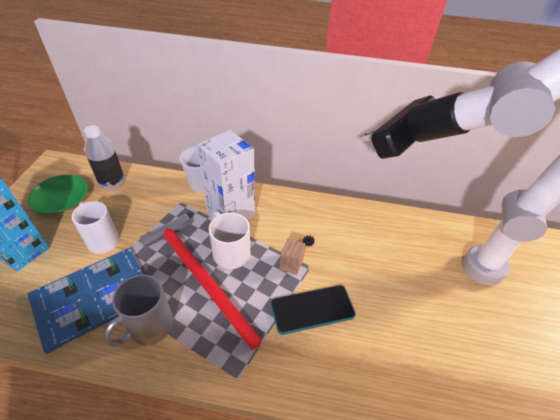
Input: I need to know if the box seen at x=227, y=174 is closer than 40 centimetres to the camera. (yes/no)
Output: No.
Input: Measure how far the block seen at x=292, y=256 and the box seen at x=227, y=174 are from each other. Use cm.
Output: About 20.3 centimetres.
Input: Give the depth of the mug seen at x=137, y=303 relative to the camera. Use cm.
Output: About 69.1 centimetres.
